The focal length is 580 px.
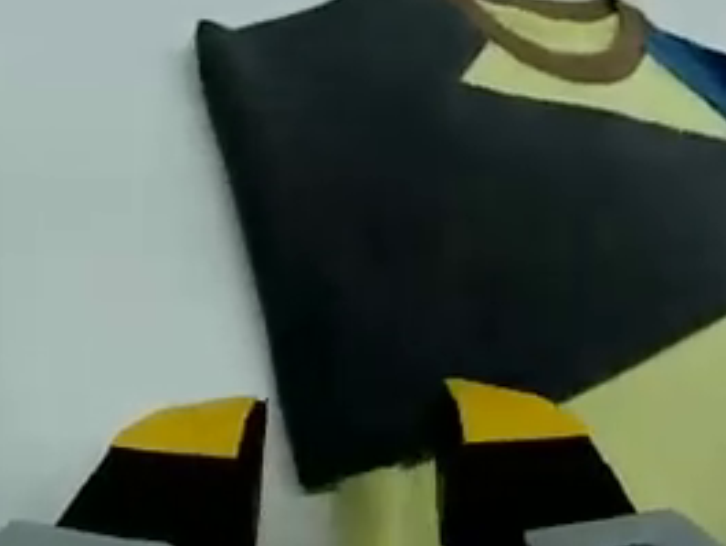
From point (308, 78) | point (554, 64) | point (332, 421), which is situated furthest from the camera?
point (554, 64)

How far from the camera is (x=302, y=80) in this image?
0.624 ft

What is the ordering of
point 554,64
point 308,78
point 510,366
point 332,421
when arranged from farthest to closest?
point 554,64 → point 308,78 → point 510,366 → point 332,421

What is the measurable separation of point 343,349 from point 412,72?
0.368ft

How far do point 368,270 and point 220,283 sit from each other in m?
0.04

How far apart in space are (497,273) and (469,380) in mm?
38

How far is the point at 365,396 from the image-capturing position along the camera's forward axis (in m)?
0.15

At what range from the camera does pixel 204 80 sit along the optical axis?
0.18m

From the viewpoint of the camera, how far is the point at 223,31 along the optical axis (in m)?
0.19

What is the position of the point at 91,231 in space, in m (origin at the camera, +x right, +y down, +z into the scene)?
(-0.075, -0.009, 0.149)

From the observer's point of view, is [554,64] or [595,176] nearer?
[595,176]

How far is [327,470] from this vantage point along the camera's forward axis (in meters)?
0.14

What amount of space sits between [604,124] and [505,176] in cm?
7.2

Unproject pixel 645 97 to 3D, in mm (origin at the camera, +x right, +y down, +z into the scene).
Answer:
(144, -81, 259)

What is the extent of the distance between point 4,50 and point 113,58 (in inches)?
1.60

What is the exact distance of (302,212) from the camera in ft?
0.55

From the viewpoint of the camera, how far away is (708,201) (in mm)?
237

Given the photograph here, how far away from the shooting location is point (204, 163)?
170mm

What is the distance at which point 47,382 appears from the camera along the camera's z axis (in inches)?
5.09

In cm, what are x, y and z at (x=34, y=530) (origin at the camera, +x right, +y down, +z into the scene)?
(-4.3, 3.8, 6.5)

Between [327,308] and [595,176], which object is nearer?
[327,308]

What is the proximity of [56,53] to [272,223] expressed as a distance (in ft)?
0.32
